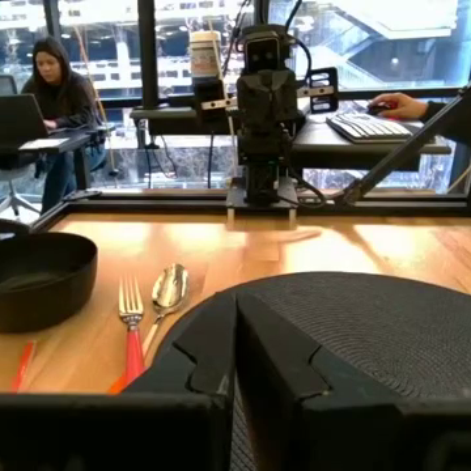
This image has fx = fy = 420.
Does a rightward nudge carry the round dark woven placemat at x=436, y=342 away from the centre or toward the centre of the image?
Options: away from the centre | toward the centre
Answer: away from the centre
If this photo were placed immediately to the left of another photo, would the red handle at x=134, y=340 be closer to the join than to this photo's outer edge?
Options: yes | no
Answer: no
If the red handle were pushed directly toward the centre of the photo, which way would it move in the image, left or right?
Options: left | right
Answer: right
To push the round dark woven placemat at x=436, y=342 out of the shot without it ever being centred, should the camera turn left or right?
Options: left | right
Answer: left
